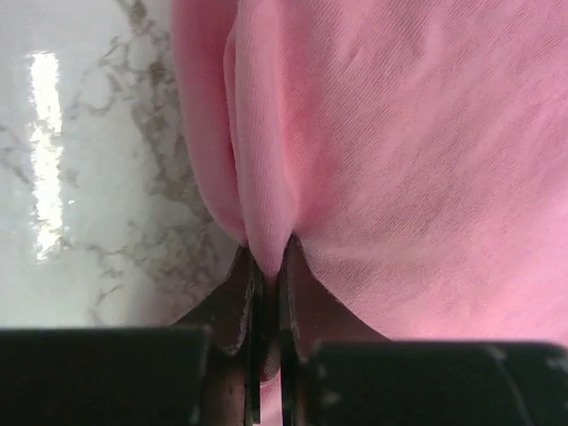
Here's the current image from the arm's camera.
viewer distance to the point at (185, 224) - 0.144 m
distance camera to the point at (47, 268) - 0.137 m
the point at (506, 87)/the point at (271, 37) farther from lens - The point at (506, 87)
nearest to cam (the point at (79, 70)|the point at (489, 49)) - The point at (79, 70)
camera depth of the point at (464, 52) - 0.135 m
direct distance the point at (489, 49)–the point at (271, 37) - 0.072 m
